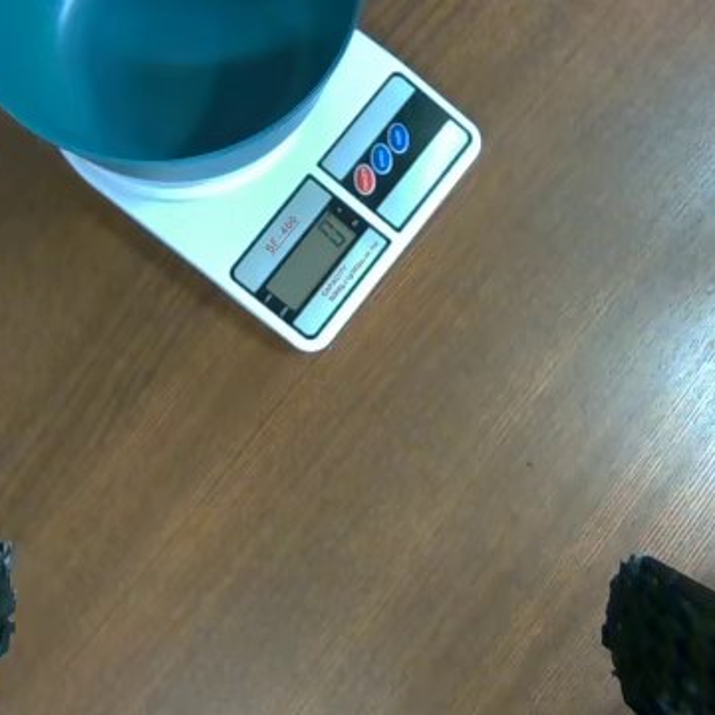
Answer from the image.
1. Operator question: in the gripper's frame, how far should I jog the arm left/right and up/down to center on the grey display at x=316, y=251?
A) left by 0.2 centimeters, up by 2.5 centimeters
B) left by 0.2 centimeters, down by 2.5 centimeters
B) left by 0.2 centimeters, down by 2.5 centimeters
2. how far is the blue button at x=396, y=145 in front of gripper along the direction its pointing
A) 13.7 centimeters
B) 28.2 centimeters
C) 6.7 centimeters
B) 28.2 centimeters
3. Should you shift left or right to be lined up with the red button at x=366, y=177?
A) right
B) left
A) right
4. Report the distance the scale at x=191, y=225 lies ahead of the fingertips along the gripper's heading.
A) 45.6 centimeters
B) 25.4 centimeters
B) 25.4 centimeters
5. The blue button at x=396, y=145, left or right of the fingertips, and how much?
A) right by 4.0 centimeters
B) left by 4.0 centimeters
A) right by 4.0 centimeters
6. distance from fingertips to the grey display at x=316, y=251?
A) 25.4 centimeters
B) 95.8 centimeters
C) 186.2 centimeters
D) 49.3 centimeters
A) 25.4 centimeters
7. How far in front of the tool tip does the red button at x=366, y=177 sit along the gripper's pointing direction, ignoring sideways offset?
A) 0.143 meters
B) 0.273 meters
B) 0.273 meters
